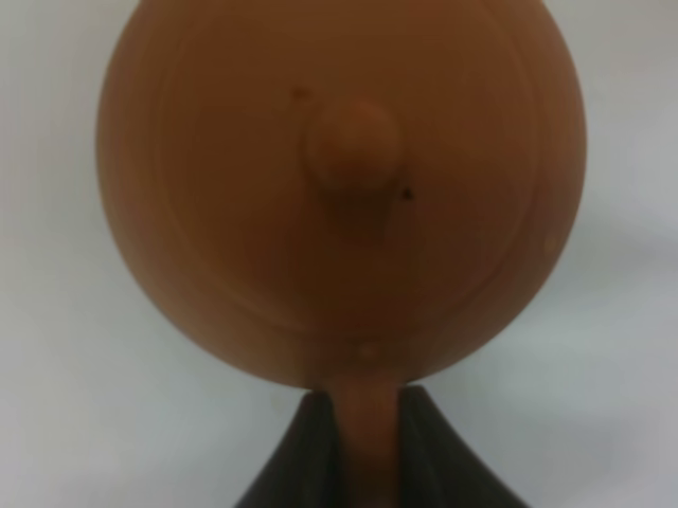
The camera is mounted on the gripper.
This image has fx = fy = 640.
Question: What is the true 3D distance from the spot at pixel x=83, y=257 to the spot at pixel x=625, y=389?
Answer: 17.4 centimeters

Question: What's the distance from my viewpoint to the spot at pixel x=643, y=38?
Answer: 19.2 centimeters

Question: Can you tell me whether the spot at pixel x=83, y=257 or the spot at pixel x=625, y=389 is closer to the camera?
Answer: the spot at pixel x=83, y=257

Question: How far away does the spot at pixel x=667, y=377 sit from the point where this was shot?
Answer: 21.9 centimeters

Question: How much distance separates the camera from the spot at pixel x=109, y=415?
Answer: 16.4 centimeters

